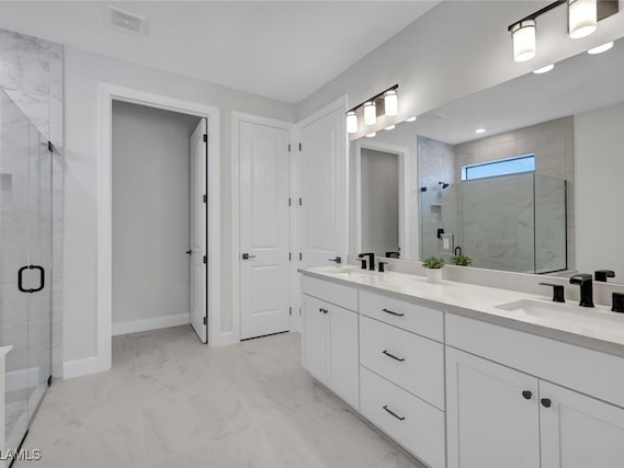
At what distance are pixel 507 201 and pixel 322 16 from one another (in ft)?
5.74

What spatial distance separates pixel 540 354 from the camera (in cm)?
103

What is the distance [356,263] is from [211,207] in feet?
5.15

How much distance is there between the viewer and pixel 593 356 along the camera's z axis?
2.97 ft

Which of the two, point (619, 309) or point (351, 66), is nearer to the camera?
point (619, 309)

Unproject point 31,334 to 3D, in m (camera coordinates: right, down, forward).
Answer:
(-1.83, 0.66, 2.06)

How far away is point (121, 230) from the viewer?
143 inches

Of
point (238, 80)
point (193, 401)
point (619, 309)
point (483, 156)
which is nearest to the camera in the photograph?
point (619, 309)

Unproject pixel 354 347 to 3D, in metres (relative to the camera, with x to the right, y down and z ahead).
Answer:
(0.26, 0.69, 1.89)

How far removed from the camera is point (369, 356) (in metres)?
1.77

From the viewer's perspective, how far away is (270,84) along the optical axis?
3.23 m

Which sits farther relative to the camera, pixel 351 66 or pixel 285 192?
pixel 285 192

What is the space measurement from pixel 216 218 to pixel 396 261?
6.02 feet

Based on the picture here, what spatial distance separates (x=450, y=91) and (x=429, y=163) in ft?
1.51

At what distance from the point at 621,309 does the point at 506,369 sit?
543mm

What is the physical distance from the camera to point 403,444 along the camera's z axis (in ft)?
5.08

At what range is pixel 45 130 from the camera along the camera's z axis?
2.48 meters

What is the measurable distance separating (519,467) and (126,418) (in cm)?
213

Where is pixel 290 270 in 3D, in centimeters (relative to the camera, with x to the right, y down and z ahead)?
(-25, 42, 361)

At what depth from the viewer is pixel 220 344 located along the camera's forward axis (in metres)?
3.21

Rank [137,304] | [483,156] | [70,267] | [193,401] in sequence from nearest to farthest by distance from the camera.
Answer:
[483,156], [193,401], [70,267], [137,304]

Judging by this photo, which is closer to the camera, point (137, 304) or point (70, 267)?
point (70, 267)

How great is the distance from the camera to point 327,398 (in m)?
2.19
